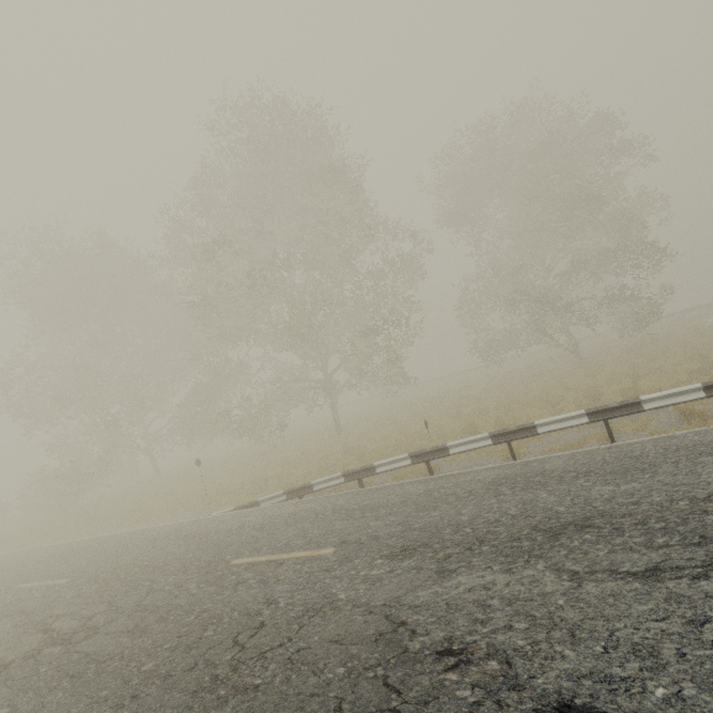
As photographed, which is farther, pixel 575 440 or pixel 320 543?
pixel 575 440

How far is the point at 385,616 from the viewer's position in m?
4.39

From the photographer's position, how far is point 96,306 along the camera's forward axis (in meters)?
23.5

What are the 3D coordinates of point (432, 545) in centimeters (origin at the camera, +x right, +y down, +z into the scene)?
(108, 272, 566)

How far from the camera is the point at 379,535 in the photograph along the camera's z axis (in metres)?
6.57

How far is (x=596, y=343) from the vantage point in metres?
32.8

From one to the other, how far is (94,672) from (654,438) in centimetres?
981

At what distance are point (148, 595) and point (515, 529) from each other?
20.8 feet

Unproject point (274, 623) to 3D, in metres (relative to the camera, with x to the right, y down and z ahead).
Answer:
(-1.03, 3.33, 4.90)

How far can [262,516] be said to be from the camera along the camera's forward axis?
33.5ft

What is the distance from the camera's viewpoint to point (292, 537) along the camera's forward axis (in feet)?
25.5

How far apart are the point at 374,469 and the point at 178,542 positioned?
5287 mm

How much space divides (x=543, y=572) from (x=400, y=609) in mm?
1620

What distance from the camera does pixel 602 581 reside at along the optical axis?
3902mm

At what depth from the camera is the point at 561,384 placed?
16.4 meters

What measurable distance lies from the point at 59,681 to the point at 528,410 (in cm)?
1215

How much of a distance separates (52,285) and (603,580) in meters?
31.6

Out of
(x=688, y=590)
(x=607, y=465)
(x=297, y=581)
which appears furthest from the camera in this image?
(x=607, y=465)

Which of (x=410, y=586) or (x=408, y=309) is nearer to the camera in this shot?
(x=410, y=586)

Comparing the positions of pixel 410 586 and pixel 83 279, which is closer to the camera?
pixel 410 586

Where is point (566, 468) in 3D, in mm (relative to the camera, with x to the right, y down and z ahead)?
(3863, 2055, 7290)

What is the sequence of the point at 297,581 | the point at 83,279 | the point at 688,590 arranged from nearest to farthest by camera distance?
1. the point at 688,590
2. the point at 297,581
3. the point at 83,279

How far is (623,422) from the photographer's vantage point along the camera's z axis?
9.23 m
